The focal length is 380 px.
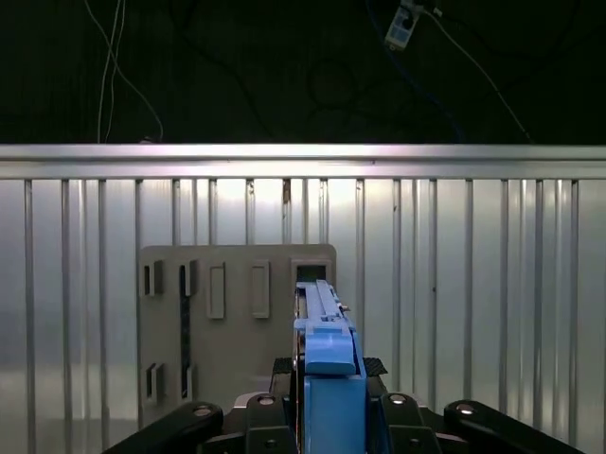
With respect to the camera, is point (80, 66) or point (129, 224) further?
point (80, 66)

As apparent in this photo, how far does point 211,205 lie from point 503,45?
1.269 metres

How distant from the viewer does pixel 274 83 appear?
4.016 feet

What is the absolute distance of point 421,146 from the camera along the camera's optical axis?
0.406 meters

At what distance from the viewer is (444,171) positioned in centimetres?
40.7

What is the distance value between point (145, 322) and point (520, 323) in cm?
40.8

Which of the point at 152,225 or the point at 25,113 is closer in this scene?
the point at 152,225

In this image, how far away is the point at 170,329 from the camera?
39.8cm

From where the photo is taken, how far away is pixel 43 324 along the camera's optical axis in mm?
403

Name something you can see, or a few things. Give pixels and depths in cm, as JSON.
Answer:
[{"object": "disk", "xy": [328, 350], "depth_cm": 13.1}, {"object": "ribbed metal table", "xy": [473, 284], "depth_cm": 41.0}]

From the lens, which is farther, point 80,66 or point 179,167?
point 80,66

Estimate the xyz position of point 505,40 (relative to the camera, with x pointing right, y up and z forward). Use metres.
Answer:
(0.677, 0.634, 1.231)

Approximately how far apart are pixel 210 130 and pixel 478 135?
88.3cm

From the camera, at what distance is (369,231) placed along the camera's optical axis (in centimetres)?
40.9

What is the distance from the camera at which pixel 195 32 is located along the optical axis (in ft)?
4.004

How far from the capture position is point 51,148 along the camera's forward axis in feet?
1.312

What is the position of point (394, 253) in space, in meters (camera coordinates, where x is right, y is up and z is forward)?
(0.102, -0.025, 0.409)

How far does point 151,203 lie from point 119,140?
976 mm
